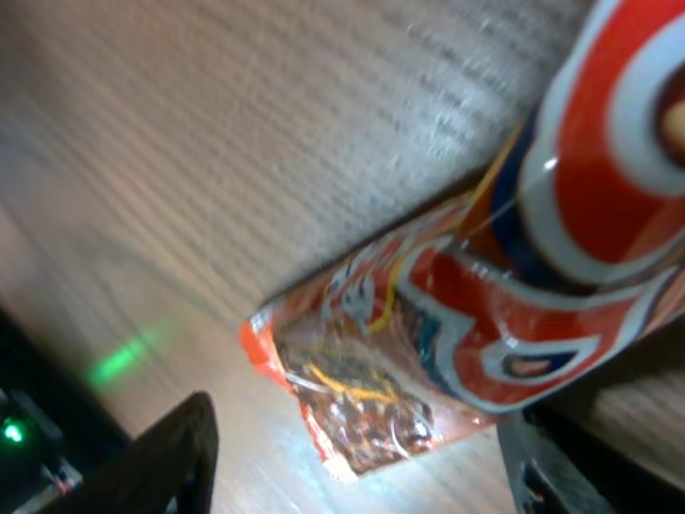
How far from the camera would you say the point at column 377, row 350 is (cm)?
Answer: 8.6
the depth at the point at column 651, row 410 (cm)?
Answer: 7.7
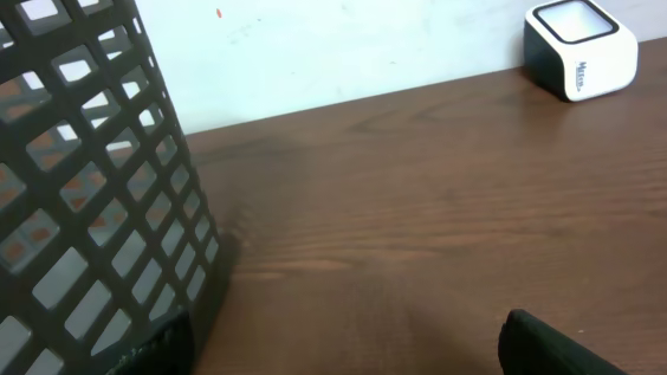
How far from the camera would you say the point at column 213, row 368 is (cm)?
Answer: 27.4
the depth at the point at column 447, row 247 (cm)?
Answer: 31.4
